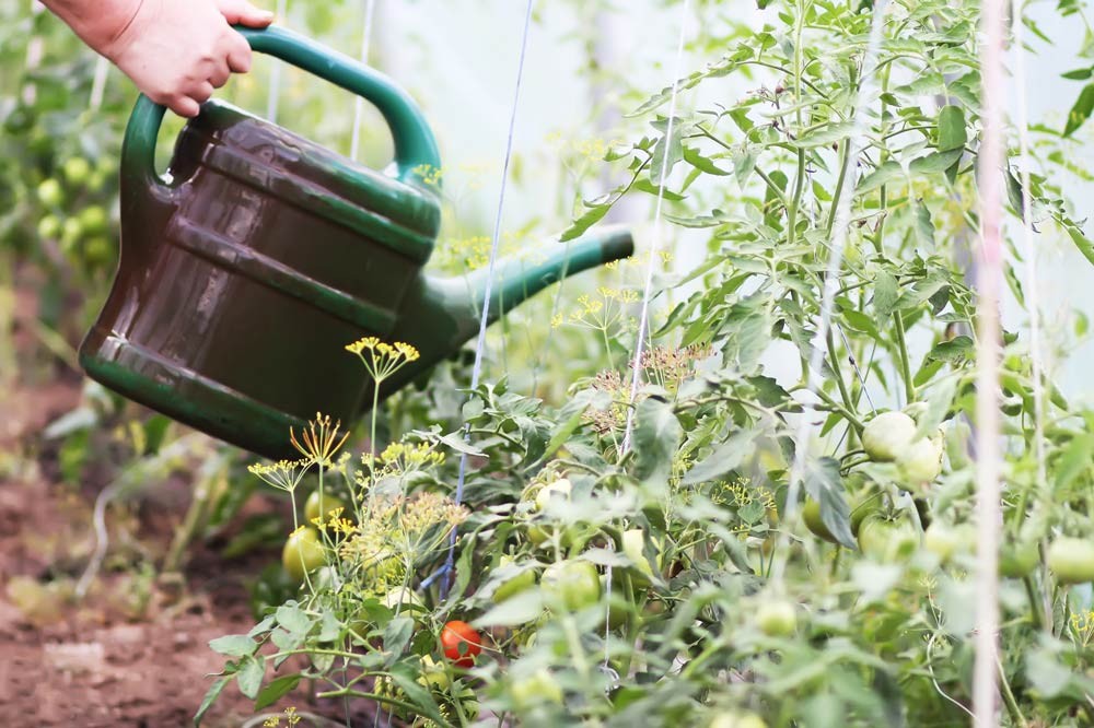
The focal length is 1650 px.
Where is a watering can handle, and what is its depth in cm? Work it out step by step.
Location: (325, 68)
Edges: (132, 112), (415, 103)
Span in the image = √((415 − 132)² + (112 − 103)²) = 283 px
True span ≈ 21.7 cm
Distance = focal length × true span ÷ span in the image = 1650 × 21.7 ÷ 283 = 126.5 cm
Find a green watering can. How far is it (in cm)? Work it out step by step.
Location: (286, 263)
Edges: (102, 312), (627, 233)
Span in the image = √((627 − 102)² + (312 − 233)²) = 531 px
True span ≈ 40.2 cm
Distance = focal length × true span ÷ span in the image = 1650 × 40.2 ÷ 531 = 124.9 cm
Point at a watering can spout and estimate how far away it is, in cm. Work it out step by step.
Location: (509, 290)
Edges: (364, 403), (623, 229)
Span in the image = √((623 − 364)² + (403 − 229)²) = 312 px
True span ≈ 25.8 cm
Distance = focal length × true span ÷ span in the image = 1650 × 25.8 ÷ 312 = 136.4 cm
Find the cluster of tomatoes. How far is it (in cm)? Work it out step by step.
Location: (78, 211)
Edges: (70, 157), (88, 265)
Span in the image = √((88 − 70)² + (265 − 157)²) = 109 px
True span ≈ 12.7 cm
Distance = focal length × true span ÷ span in the image = 1650 × 12.7 ÷ 109 = 192.2 cm
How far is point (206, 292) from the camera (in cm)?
124.4
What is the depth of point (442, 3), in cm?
266.8
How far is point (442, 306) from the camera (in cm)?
135.0
